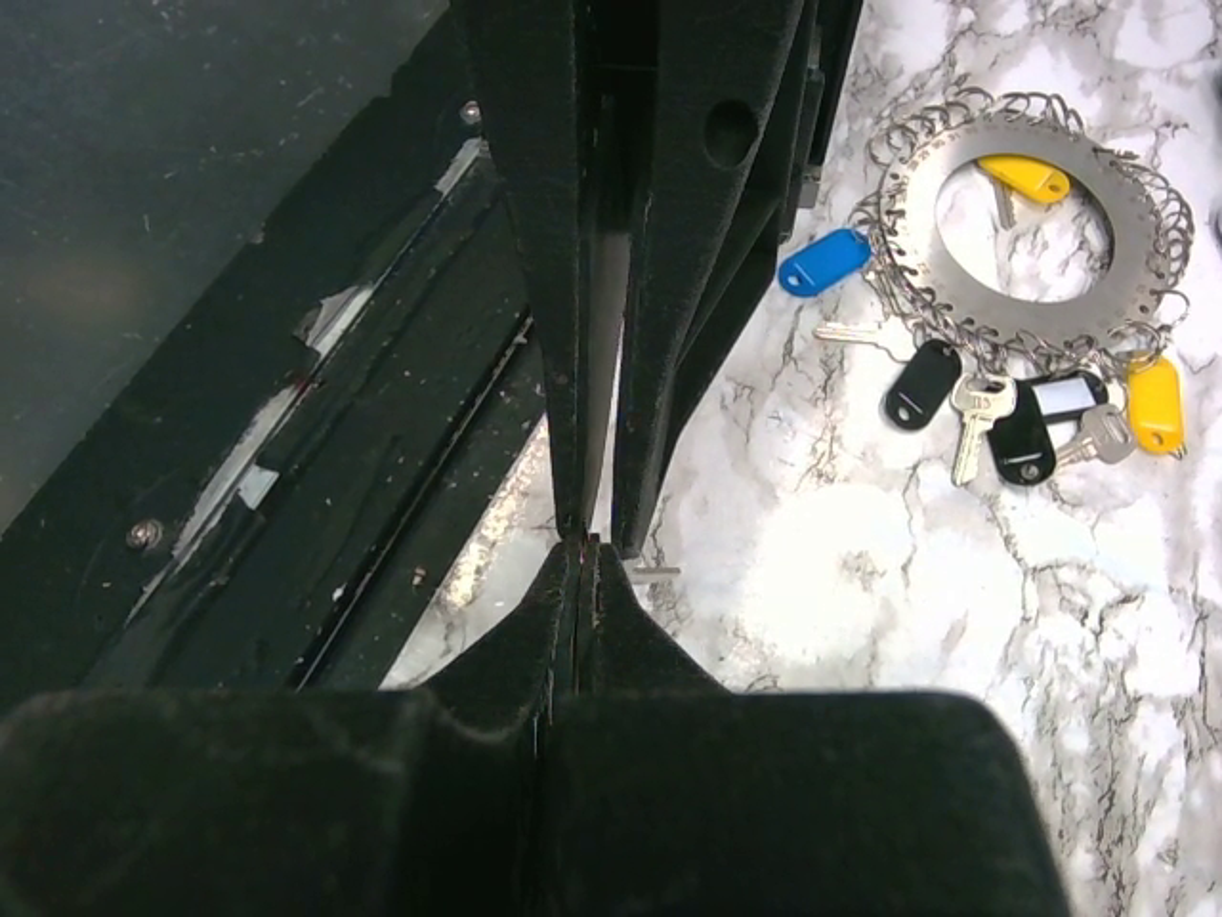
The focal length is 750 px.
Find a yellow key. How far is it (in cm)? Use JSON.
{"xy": [1041, 182], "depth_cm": 36.6}
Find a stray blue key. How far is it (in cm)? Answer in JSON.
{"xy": [833, 256], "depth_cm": 34.3}
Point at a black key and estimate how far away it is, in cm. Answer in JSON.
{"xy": [930, 373], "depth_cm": 32.2}
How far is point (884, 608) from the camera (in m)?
0.287
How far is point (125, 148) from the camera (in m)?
0.343
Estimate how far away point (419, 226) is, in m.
0.337
